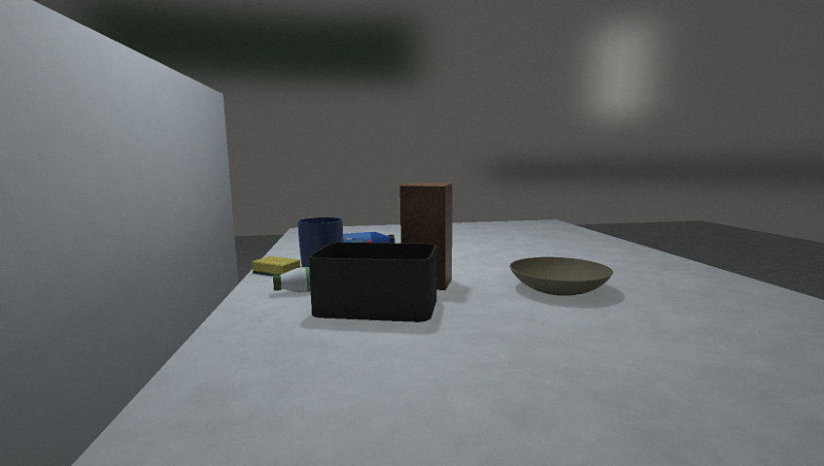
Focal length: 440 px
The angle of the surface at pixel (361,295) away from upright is 0 degrees.
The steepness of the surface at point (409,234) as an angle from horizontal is 90 degrees.
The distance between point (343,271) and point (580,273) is 46.2cm.
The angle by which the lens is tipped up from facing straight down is 80 degrees.
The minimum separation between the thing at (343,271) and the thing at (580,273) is 14.1cm.
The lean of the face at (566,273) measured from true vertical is 53 degrees.
